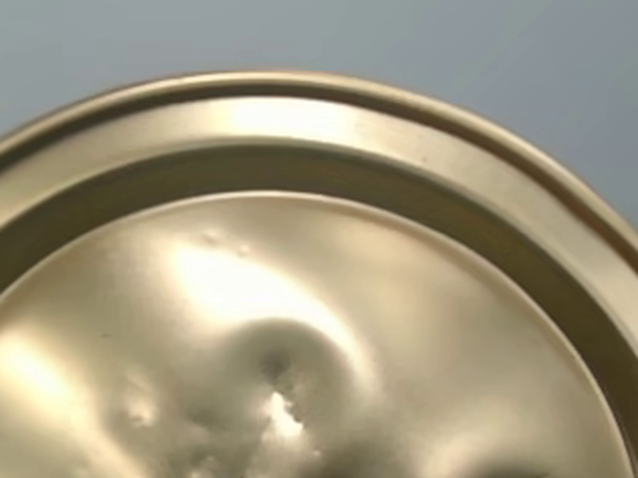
- Does the camera see pixel column 23, row 45 from a shorter distance than pixel column 612, row 146? Answer yes or no.
- yes
- distance pixel column 624, row 102 and pixel column 612, row 146
- 21 mm
- how far pixel column 1, row 5 from pixel column 23, row 45
- 15 mm
- ok so pixel column 624, row 102 and pixel column 1, row 5, which one is further away from the camera in this shot
- pixel column 624, row 102
- Depth to pixel column 82, row 17, please.
- 301 mm
- From the viewpoint of this shot, is pixel column 495, row 69 under 510 mm away? Answer yes or no.
- yes
